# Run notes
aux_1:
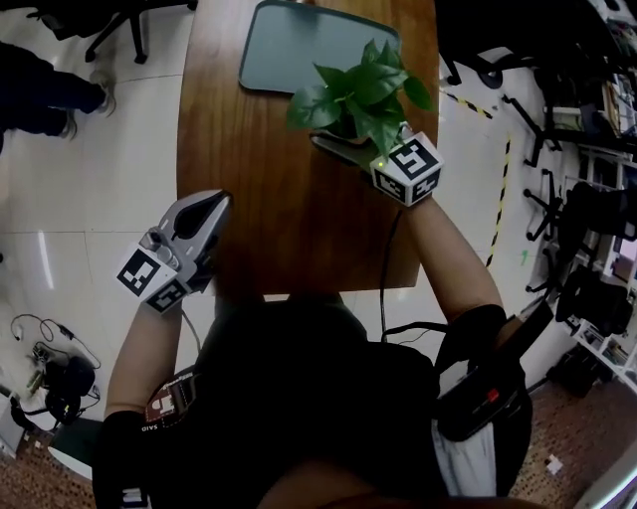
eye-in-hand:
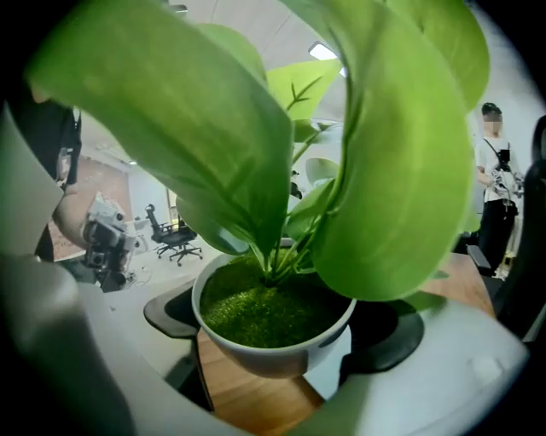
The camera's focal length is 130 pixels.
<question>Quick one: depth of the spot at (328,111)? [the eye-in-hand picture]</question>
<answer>It's 7.5 feet away.</answer>
